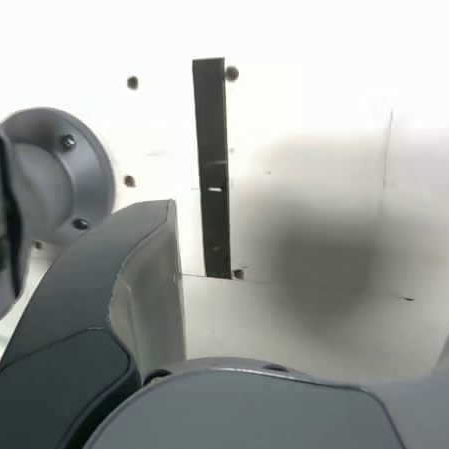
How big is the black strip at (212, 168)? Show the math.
Actual size: about 14.8 cm
Edge pixels: (208, 59), (216, 277)
Apparent size = sqrt((216 - 208)^2 + (277 - 59)^2) = 218 px
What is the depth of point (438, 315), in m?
0.250
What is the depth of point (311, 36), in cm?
21.0
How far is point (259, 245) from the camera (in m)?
0.270
